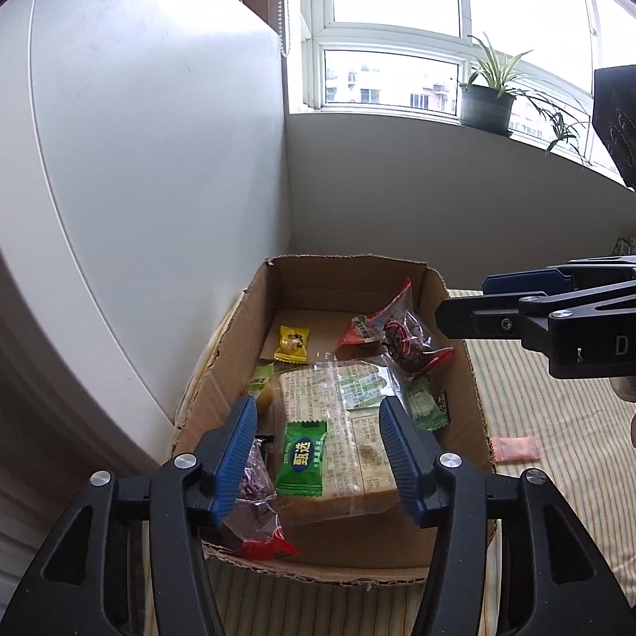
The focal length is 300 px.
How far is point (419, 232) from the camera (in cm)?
72.1
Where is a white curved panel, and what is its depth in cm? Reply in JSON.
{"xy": [128, 196], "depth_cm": 14.3}
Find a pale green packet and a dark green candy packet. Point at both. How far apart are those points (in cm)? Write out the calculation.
Pale green packet: pixel (424, 404), depth ≈ 20.4 cm
Dark green candy packet: pixel (302, 458), depth ≈ 15.4 cm
Offset across the image ≈ 8.7 cm
Depth offset = 20.4 - 15.4 = 5.0 cm
Total distance = √(offset across the image² + depth offset²) = √(8.7² + 5.0²) = 10.0 cm
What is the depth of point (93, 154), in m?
0.104
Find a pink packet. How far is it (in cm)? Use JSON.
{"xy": [517, 448], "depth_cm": 18.8}
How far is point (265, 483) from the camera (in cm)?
13.9
